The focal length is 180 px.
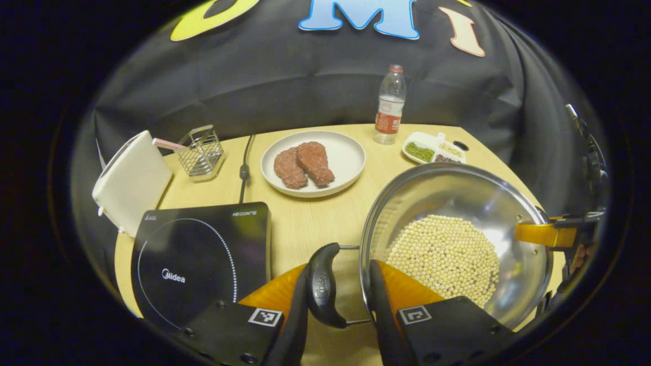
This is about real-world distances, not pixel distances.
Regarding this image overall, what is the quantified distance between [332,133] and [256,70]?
29.6 centimetres

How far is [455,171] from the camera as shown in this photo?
0.658 ft

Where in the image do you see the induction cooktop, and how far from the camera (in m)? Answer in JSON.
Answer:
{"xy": [200, 256], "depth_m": 0.166}

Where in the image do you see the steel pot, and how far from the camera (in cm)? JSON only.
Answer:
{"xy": [455, 205], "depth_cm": 21.9}

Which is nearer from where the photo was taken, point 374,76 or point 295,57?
point 295,57

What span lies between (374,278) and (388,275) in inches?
0.48

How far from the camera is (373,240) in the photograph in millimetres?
159

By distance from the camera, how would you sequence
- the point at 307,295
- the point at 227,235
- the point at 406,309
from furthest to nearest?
1. the point at 227,235
2. the point at 307,295
3. the point at 406,309

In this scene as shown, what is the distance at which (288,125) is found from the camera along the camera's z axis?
1.689 ft

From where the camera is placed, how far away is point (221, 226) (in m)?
0.202

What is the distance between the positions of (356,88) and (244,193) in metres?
0.432

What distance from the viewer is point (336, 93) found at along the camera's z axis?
457mm

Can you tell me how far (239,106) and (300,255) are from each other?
469mm

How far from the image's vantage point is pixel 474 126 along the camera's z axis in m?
0.532

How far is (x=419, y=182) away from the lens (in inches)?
7.95

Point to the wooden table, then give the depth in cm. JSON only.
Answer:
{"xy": [309, 222], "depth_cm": 27.9}

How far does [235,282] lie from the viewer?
14.7 cm

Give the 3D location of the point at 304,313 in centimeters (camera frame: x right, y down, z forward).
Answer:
(-1.4, 8.8, 7.9)

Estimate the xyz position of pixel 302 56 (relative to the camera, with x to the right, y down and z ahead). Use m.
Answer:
(-0.068, -0.380, 0.358)

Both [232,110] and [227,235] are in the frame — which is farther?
[232,110]
